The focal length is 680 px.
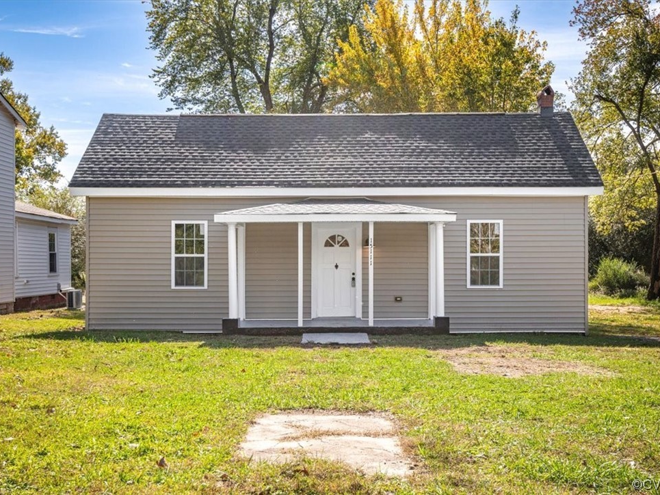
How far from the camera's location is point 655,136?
25.0 metres

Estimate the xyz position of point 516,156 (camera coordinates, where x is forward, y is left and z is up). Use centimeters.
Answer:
(1583, -433, 211)

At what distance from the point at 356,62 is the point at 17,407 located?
86.7 ft

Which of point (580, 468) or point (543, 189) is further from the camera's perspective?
point (543, 189)

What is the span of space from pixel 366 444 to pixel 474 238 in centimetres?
1024

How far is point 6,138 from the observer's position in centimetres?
2017

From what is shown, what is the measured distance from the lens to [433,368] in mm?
9299

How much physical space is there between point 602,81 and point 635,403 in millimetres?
20307

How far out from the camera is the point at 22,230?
22.1 m

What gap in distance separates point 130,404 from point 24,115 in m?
32.9

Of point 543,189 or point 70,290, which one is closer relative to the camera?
point 543,189

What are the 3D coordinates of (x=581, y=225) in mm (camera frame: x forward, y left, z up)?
(15219, -5635, 498)

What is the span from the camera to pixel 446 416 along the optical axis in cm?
651

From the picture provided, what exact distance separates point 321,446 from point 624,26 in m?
22.8

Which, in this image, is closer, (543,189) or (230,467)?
(230,467)

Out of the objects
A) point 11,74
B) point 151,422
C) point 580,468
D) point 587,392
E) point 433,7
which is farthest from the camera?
point 11,74

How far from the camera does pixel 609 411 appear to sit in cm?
671

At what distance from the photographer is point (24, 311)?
21720 millimetres

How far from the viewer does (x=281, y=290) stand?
600 inches

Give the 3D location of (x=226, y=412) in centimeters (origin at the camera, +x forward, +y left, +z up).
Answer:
(666, 101, -162)

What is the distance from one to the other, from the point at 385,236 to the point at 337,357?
5.43m

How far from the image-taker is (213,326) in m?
15.1

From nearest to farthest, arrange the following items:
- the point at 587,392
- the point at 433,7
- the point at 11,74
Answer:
the point at 587,392
the point at 433,7
the point at 11,74
